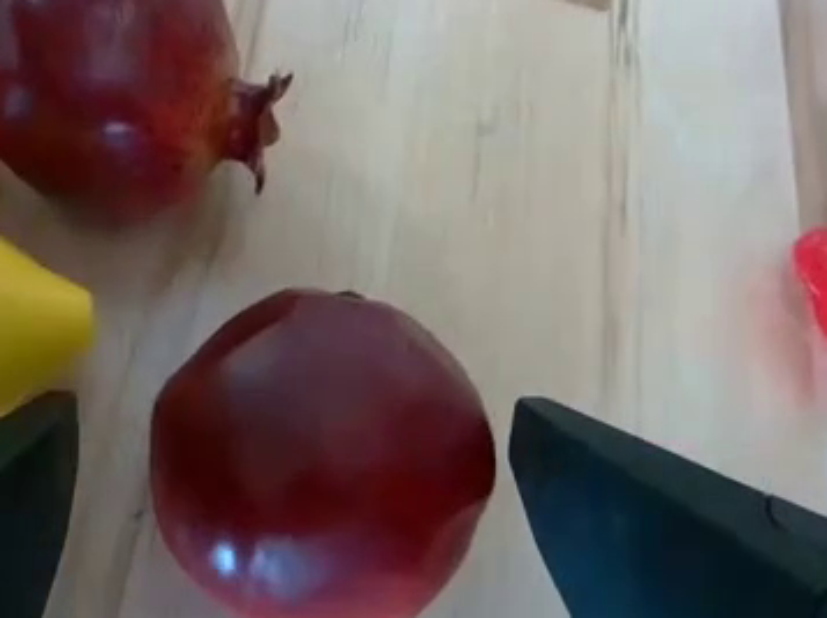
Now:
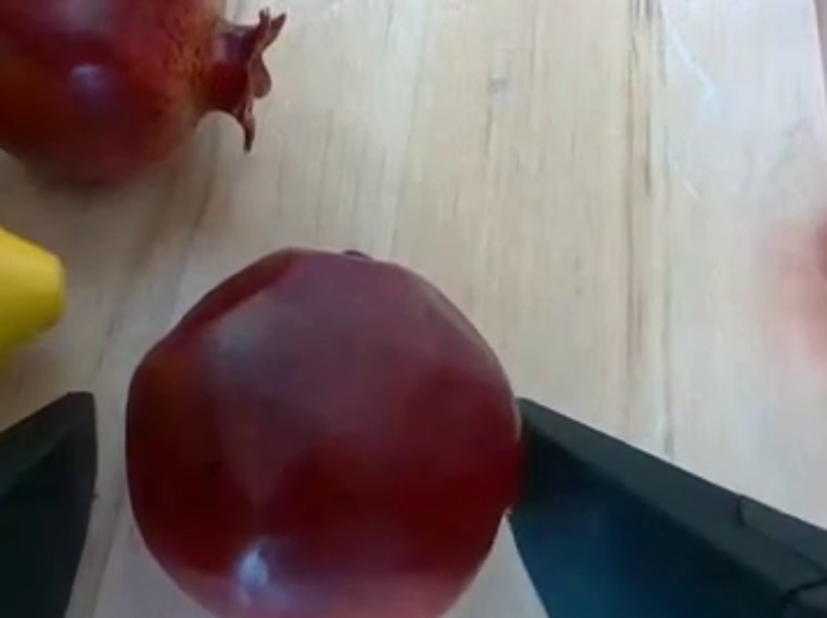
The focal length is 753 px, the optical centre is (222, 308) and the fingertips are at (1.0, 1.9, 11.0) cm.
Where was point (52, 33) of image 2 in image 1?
[86, 97]
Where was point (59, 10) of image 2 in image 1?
[93, 77]
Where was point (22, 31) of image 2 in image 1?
[60, 94]
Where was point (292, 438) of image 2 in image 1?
[293, 458]
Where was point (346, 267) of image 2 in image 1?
[341, 307]
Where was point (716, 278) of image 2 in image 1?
[685, 308]
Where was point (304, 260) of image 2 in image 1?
[305, 300]
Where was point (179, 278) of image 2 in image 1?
[196, 305]
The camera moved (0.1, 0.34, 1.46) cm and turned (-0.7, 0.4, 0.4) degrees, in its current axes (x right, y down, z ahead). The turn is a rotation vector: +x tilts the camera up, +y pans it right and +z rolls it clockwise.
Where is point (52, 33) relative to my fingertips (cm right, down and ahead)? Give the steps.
In image 1: (86, 97)
Lens distortion: small
With the camera's turn undone = (86, 97) rotated by (0.7, -0.4, -0.4) degrees = (79, 88)
Shift in y = 88 - 33 = 55 px
Pixels from centre = 88 - 308 = -220 px
Depth = (focal length * move down - pixels from centre * move ahead) / shift = (753 * 0.34 - (-220) * 1.46) / 55 = (256.02 - (-321.2)) / 55 = 577.22 / 55 = 10.5 cm
Right of the camera = (x - centre x) * depth / focal length = (52 - 222) * 10.5 / 753 = -2.4 cm
Down from the camera = (y - centre y) * depth / focal length = (33 - 308) * 10.5 / 753 = -3.8 cm
Offset = (right, down, depth) - fingertips = (-2.4, -3.8, 10.5) - (1.0, 1.9, 11.0) = (-3.4, -5.7, -0.5) cm
Would closing now pinch that exact spot? no
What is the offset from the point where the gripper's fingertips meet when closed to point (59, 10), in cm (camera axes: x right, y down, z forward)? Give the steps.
In image 1: (93, 77)
Lens distortion: small
With the camera's turn undone = (93, 77) rotated by (0.7, -0.4, -0.4) degrees = (85, 68)
Shift in y = 68 - 10 = 58 px
Pixels from centre = 68 - 308 = -240 px
Depth = (focal length * move down - pixels from centre * move ahead) / shift = (753 * 0.34 - (-240) * 1.46) / 58 = (256.02 - (-350.4)) / 58 = 606.42 / 58 = 10.5 cm
Right of the camera = (x - centre x) * depth / focal length = (59 - 222) * 10.5 / 753 = -2.3 cm
Down from the camera = (y - centre y) * depth / focal length = (10 - 308) * 10.5 / 753 = -4.2 cm
Offset = (right, down, depth) - fingertips = (-2.3, -4.2, 10.5) - (1.0, 1.9, 11.0) = (-3.3, -6.1, -0.5) cm
Would closing now pinch that exact spot? no
